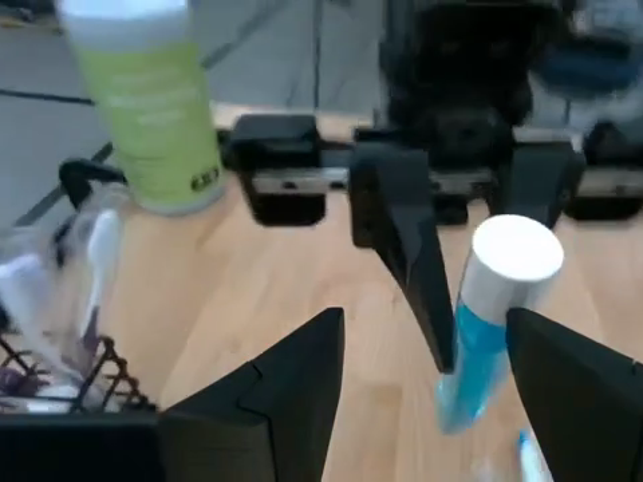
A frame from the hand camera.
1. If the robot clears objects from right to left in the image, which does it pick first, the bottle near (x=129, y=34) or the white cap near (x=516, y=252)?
the white cap
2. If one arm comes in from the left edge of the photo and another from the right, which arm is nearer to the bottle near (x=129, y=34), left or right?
left
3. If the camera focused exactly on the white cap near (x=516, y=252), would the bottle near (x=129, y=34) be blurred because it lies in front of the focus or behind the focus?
behind the focus
